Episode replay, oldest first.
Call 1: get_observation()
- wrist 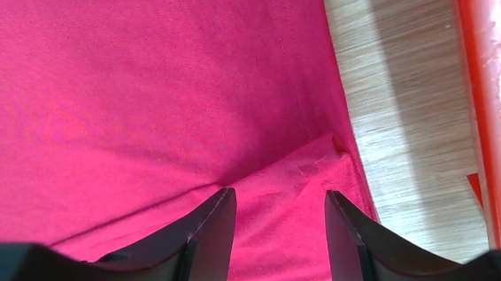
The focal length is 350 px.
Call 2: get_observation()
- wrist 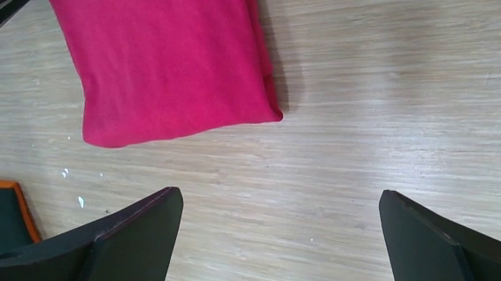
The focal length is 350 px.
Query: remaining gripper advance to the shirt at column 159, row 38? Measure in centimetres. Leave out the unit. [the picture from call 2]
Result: 17.3
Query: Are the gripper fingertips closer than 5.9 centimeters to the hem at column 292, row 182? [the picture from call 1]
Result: yes
